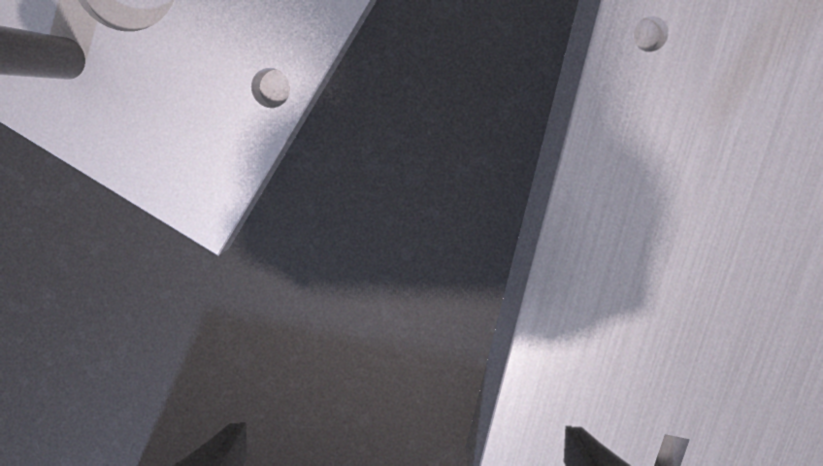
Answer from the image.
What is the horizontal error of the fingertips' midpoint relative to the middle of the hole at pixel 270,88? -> About 9.0 centimeters.
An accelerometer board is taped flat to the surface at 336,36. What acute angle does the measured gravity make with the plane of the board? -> About 90 deg.
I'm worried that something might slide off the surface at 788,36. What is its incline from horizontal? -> About 0 deg.
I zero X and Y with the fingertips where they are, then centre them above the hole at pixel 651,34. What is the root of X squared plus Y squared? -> About 11.2 centimeters.
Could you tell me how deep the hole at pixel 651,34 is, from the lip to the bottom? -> About 0.7 centimeters.
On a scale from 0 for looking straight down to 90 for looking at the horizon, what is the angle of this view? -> About 12 deg.
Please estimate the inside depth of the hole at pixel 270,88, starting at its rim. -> About 1.0 centimeters.
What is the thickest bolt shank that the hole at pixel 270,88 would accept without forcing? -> About 1.2 centimeters.
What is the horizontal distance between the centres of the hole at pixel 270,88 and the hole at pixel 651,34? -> About 11.0 centimeters.
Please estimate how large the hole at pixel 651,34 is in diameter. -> About 0.9 centimeters.
